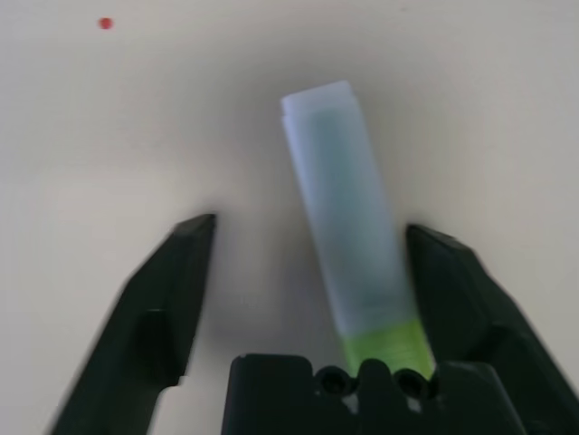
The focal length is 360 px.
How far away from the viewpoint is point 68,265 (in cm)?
12.1

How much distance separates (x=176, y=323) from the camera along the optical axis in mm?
84

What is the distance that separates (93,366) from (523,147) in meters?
0.129

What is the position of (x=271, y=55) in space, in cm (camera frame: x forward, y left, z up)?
(11.6, 0.6, 5.4)

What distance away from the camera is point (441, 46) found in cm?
11.2

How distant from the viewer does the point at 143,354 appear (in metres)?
0.076

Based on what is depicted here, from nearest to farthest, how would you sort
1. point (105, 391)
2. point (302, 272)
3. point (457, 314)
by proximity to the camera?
1. point (105, 391)
2. point (457, 314)
3. point (302, 272)

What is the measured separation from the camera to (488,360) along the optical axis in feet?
0.264

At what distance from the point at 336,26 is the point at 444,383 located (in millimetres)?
106

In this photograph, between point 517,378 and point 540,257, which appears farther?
point 540,257

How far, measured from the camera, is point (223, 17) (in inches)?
4.62

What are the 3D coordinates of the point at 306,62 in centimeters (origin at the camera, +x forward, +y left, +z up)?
(11.5, -0.6, 5.1)

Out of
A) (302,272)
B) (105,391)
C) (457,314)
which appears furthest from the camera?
(302,272)

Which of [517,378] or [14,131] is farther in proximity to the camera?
[14,131]

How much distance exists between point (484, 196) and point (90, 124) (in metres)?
0.131

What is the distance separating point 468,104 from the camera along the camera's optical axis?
113 millimetres

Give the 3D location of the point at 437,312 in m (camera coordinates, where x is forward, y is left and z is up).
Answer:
(0.100, -0.042, -0.026)

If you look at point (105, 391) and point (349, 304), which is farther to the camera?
point (349, 304)

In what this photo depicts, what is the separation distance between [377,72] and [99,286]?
0.381 feet

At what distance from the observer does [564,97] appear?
0.110 m

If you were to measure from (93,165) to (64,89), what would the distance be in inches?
1.09

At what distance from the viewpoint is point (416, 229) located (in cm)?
11.3

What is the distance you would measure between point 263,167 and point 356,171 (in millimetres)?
30
